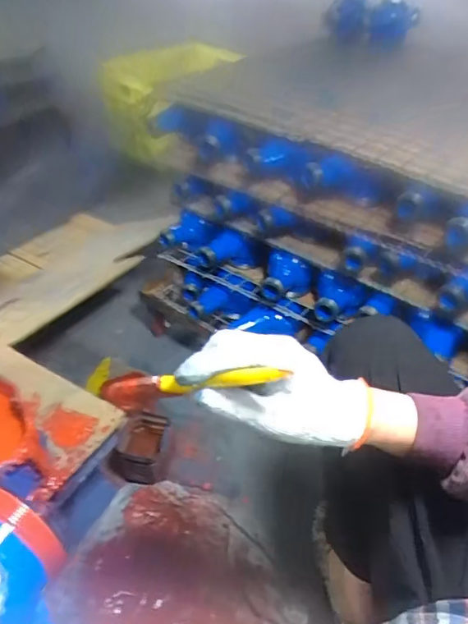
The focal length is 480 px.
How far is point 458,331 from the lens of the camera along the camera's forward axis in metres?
0.700

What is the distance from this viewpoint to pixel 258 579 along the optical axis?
0.704 m

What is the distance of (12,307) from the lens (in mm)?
989

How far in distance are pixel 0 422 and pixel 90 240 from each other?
0.724 metres

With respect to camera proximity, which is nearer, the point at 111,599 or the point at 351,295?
the point at 111,599

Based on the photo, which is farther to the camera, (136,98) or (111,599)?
(136,98)

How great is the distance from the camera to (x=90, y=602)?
0.674 meters

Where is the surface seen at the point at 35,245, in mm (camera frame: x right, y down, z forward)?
(-551, -184, 1336)

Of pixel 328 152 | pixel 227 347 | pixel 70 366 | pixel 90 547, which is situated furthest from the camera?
pixel 70 366

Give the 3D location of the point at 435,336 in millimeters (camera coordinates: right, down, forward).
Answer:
(304, 37, 726)

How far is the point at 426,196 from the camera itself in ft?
2.036

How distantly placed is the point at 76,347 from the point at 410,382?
0.701 m

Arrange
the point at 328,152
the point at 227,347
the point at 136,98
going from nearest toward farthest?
the point at 227,347 < the point at 328,152 < the point at 136,98

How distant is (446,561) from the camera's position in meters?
0.439

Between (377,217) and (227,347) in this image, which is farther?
(377,217)

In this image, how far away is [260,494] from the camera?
0.799 metres

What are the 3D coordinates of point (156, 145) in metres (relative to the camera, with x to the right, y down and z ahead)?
(-0.152, -0.325, 0.939)

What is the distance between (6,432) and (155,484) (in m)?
0.283

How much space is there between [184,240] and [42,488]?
1.747 ft

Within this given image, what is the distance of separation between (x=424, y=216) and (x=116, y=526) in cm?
65.1

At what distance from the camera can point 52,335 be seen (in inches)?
41.85

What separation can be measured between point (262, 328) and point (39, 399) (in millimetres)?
401

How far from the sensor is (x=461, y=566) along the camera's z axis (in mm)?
436
